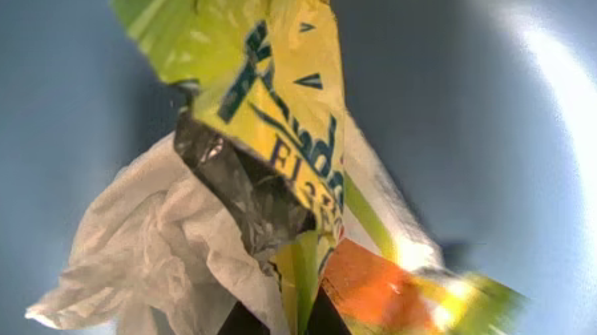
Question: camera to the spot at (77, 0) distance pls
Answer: 9.7 centimetres

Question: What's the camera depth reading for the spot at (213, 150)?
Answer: 7.6 centimetres

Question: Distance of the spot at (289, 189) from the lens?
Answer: 7.9 centimetres

